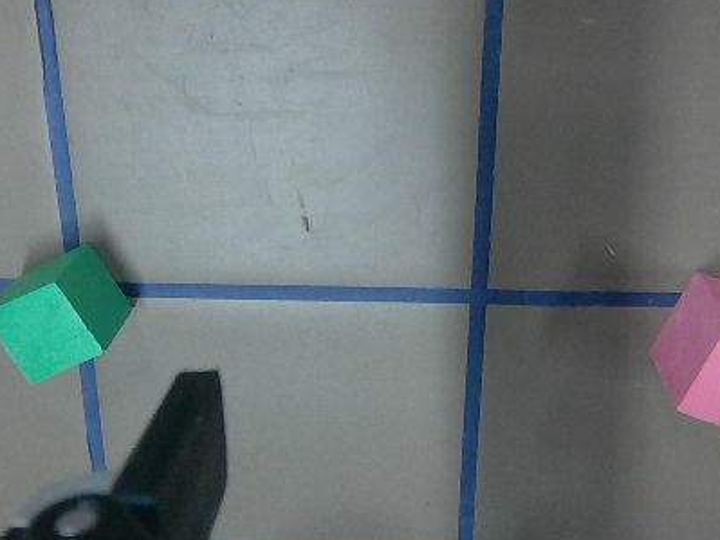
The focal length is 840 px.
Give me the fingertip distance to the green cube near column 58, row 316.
About 13.9in

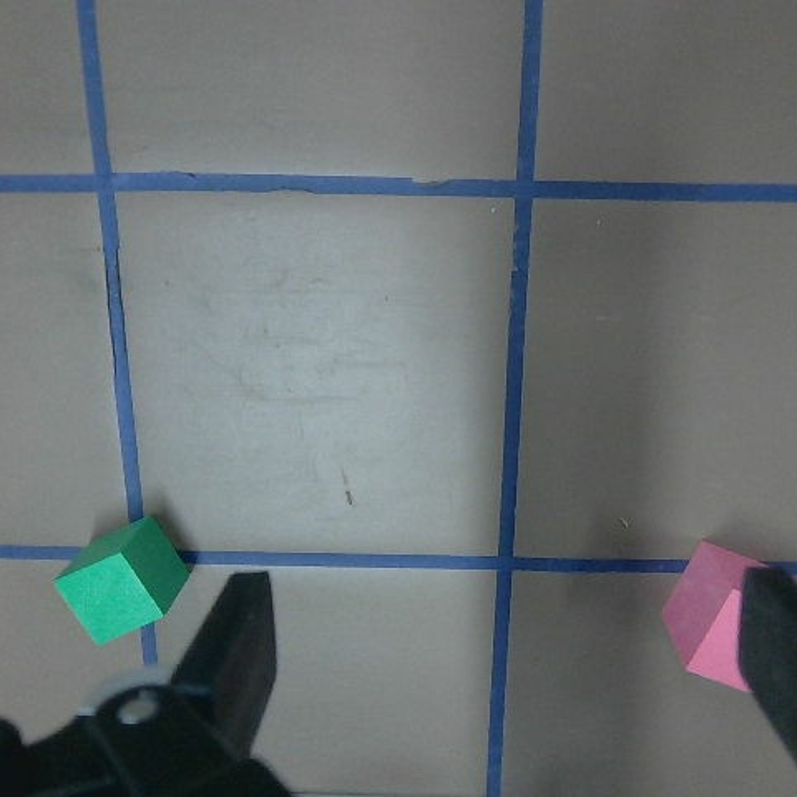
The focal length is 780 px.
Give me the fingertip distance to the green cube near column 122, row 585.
About 14.4in

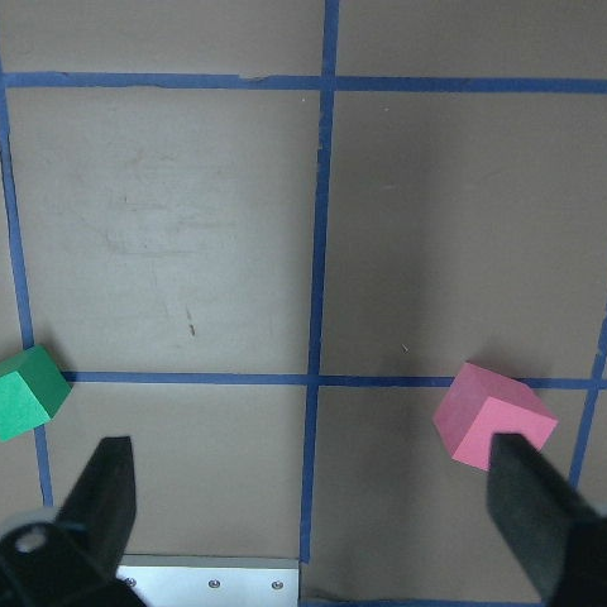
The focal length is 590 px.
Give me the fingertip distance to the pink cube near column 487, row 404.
About 12.7in

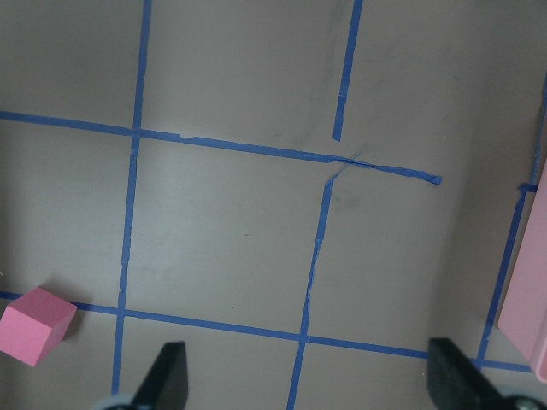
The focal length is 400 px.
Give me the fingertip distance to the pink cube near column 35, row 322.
About 16.7in

